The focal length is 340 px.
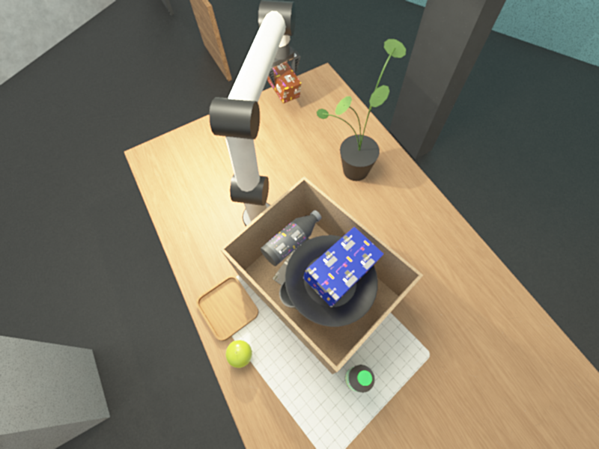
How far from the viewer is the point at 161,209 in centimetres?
116.2

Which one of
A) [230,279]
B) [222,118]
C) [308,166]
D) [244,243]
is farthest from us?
[308,166]

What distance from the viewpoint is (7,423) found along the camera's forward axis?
3.843 ft

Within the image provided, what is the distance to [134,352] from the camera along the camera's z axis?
186.4 cm

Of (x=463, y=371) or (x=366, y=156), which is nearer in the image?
(x=463, y=371)

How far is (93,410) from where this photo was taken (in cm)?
163.7

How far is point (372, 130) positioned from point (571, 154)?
6.142 ft

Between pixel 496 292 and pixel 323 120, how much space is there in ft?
2.723

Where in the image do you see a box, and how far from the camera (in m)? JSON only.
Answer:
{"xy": [342, 266], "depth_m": 0.811}

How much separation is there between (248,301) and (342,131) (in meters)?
0.710

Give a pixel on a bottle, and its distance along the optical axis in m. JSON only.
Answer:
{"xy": [290, 238], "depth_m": 0.867}

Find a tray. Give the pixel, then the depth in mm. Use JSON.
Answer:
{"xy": [227, 307], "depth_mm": 1005}

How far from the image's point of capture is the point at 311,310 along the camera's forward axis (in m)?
0.840

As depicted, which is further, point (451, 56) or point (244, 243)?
point (451, 56)

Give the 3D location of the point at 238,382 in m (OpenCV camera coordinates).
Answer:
(-0.166, 0.430, 0.923)

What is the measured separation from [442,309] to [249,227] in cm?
60.3

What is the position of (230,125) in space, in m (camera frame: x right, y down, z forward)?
(-0.148, -0.211, 0.721)

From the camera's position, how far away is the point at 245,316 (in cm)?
99.3

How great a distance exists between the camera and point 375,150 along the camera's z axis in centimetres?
109.0

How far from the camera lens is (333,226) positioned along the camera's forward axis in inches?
39.61
